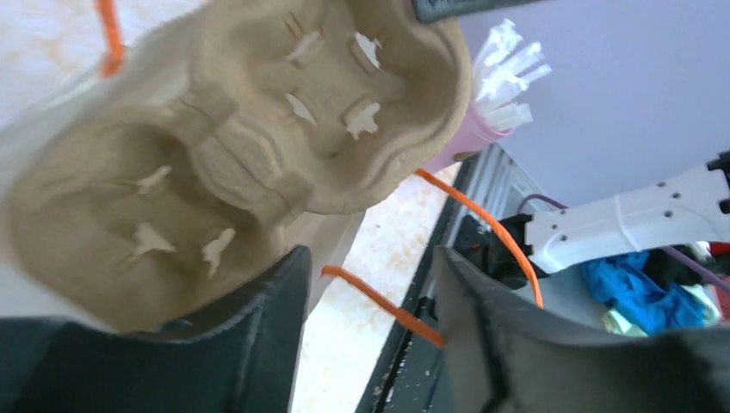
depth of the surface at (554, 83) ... 65 cm
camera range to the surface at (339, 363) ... 44 cm
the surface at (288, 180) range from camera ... 16 cm
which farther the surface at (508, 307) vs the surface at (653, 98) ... the surface at (653, 98)
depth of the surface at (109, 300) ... 18 cm
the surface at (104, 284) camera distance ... 18 cm
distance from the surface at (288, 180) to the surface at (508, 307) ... 11 cm
